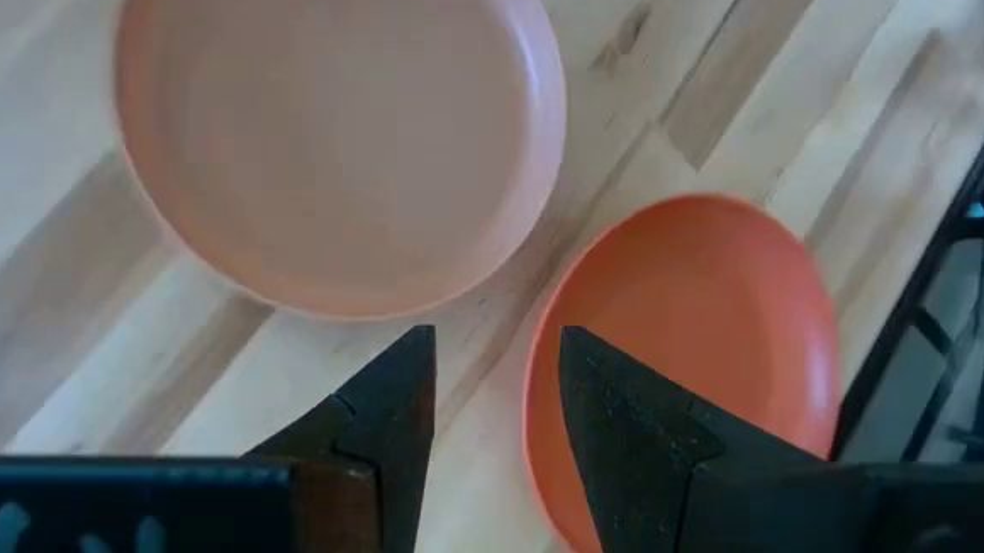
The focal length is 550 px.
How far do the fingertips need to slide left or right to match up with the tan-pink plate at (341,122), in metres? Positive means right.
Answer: -0.060
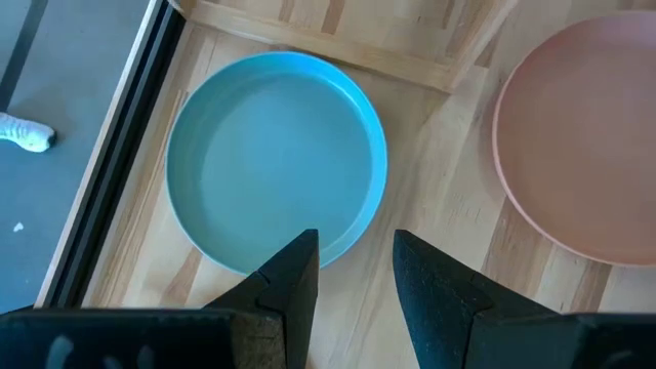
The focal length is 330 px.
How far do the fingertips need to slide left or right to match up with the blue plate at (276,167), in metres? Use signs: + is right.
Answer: -0.058
